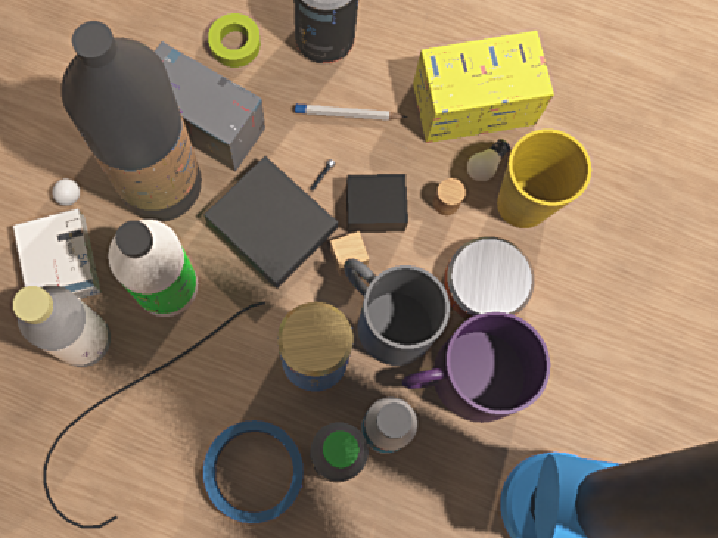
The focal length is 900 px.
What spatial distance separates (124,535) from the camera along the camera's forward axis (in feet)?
2.785

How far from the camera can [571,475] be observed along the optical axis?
0.716 meters

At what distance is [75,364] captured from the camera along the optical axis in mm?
869

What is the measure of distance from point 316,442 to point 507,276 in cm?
25.6

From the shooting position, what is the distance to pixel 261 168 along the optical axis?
91.7 cm

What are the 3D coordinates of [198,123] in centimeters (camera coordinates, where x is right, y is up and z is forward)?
(-15.8, 14.4, 87.4)

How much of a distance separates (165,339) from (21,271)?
0.169 m

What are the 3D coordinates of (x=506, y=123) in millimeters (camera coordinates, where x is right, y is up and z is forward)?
(153, 152, 950)

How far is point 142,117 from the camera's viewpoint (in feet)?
2.291

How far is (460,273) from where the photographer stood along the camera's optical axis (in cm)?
89.3

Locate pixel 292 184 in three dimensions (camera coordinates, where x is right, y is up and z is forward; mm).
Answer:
(-68, 86, 915)

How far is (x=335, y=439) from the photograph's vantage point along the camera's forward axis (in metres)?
0.758

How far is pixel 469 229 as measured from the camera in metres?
0.942

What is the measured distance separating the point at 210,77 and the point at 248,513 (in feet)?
1.396

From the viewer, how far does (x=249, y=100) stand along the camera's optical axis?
2.894 ft
